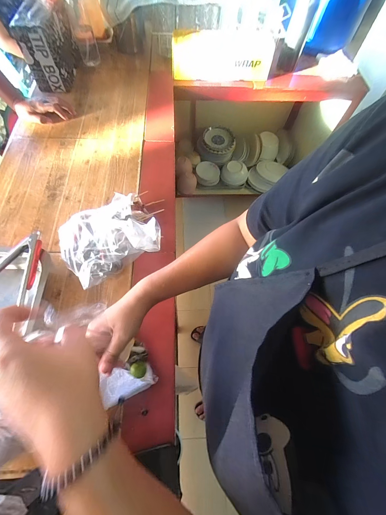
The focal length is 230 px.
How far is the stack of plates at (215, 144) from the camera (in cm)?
149.3
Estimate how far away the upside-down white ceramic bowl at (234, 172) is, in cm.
148.1
